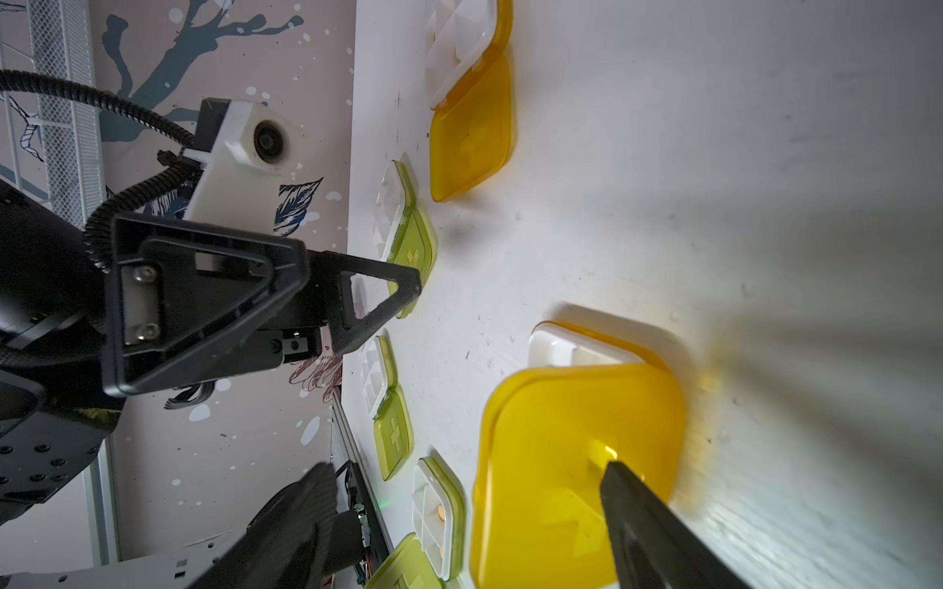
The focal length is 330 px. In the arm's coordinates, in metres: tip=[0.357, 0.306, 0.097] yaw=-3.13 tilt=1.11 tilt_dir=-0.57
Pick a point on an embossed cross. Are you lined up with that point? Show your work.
Embossed cross: at (396, 441)
Spot straight below the gripper: (476, 478)
Error right in the image ≈ -0.300 m
Error up in the image ≈ -0.097 m (as if seen from straight overhead; perspective puts the point's pixel above the landing spot)
Image right, in the arm's axes = (cos(yaw), sin(yaw)) = (cos(-3.13), sin(-3.13)) = (-1.000, -0.012)
Image up, in the arm's axes = (-sin(yaw), cos(yaw)) = (0.012, -1.000)
Move = error right * image right + error up * image up = -0.300 * (-1.000, -0.012) + (-0.097) * (0.012, -1.000) = (0.299, 0.101) m
Goal = tip + move = (0.357, 0.306) + (0.299, 0.101) = (0.656, 0.407) m
Length of the move = sqrt(0.299^2 + 0.101^2) = 0.316 m
Lined up (within 0.02 m)? 0.316 >= 0.02, so no
